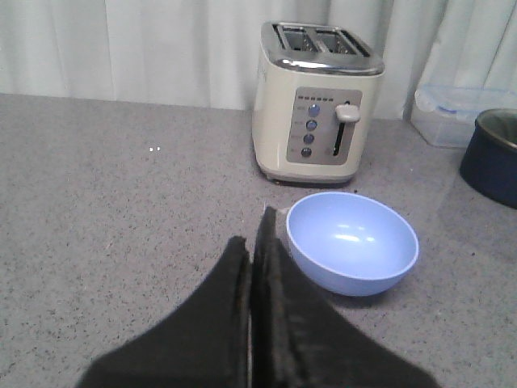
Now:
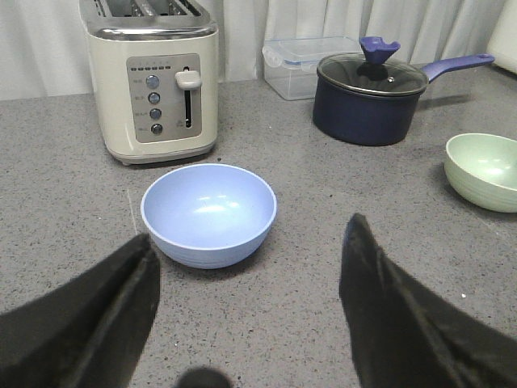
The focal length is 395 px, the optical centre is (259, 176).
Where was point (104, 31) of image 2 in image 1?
[283, 61]
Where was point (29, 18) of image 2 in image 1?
[213, 40]
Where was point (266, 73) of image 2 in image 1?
[413, 115]
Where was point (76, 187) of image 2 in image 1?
[226, 189]
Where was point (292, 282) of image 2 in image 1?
[421, 332]
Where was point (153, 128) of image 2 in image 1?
[303, 151]
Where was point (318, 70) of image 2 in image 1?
[477, 122]
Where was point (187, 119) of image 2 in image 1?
[336, 148]
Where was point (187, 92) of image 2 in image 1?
[342, 124]
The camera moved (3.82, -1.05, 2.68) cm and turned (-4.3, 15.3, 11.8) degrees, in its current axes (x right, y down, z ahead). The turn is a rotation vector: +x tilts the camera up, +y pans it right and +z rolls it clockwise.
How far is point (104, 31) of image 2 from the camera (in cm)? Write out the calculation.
In image 1: (283, 61)
Lens distortion: small
Without the rotation = (283, 61) rotated by (4.3, -15.3, -11.8) degrees = (147, 33)
Parallax in x = 147 - 104 = 43 px
Pixels from centre = 147 - 259 = -112 px
Depth = (focal length * move right - pixels from centre * move ahead) / parallax = (395 * 3.82 - (-112) * 2.68) / 43 = (1508.9 - (-300.16)) / 43 = 1809.06 / 43 = 42.1 cm
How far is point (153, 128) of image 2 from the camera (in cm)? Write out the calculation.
In image 1: (303, 151)
Lens distortion: small
Without the rotation = (303, 151) rotated by (4.3, -15.3, -11.8) degrees = (188, 123)
Parallax in x = 188 - 153 = 35 px
Pixels from centre = 188 - 259 = -71 px
Depth = (focal length * move right - pixels from centre * move ahead) / parallax = (395 * 3.82 - (-71) * 2.68) / 35 = (1508.9 - (-190.28)) / 35 = 1699.18 / 35 = 48.5 cm
